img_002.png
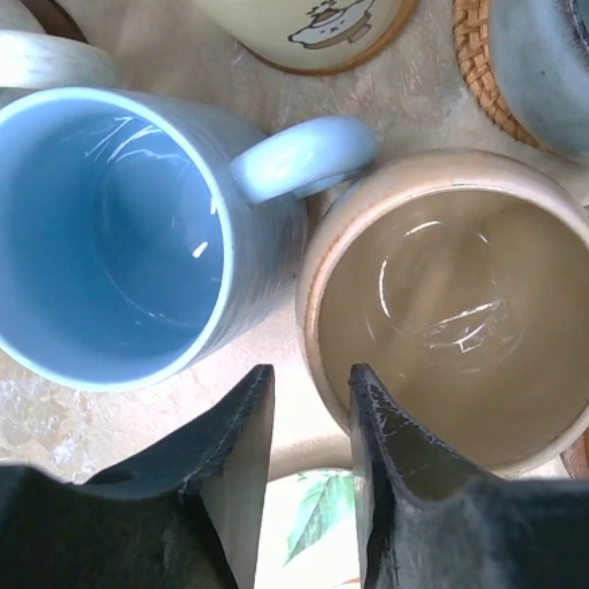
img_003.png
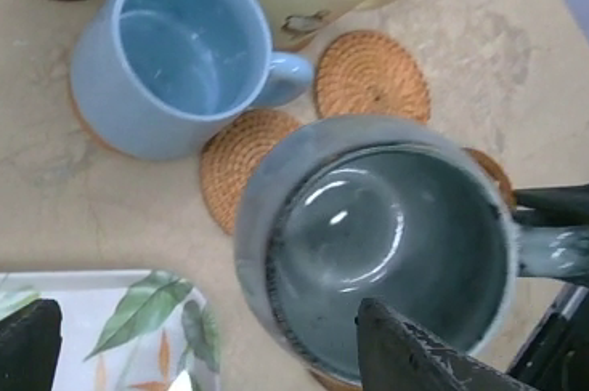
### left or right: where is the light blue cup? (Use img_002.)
left

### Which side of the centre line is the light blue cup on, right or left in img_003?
left

